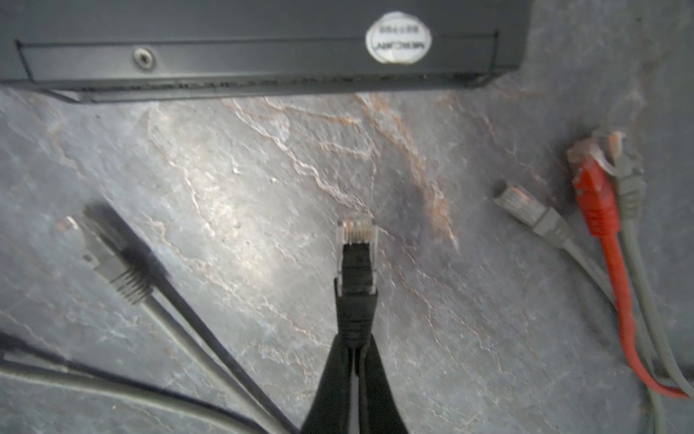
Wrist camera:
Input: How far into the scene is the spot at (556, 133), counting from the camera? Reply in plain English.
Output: Looking through the camera, the spot at (556, 133) is about 11.4 centimeters away.
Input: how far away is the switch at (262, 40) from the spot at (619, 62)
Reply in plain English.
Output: The switch at (262, 40) lies at a distance from the spot at (619, 62) of about 14.8 centimeters.
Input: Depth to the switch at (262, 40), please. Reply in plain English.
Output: The camera sees the switch at (262, 40) at a depth of 7.2 centimeters.
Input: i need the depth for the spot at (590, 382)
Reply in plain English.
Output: From the lens, the spot at (590, 382) is about 17.2 centimeters away.
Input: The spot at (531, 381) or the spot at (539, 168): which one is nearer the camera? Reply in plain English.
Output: From the camera's viewpoint, the closer of the spot at (531, 381) and the spot at (539, 168) is the spot at (539, 168).
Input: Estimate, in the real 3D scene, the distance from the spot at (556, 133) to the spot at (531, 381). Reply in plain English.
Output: Going straight from the spot at (556, 133) to the spot at (531, 381) covers 15.4 centimeters.
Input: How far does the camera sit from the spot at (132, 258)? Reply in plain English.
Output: Seen from the camera, the spot at (132, 258) lies at a depth of 11.3 centimeters.
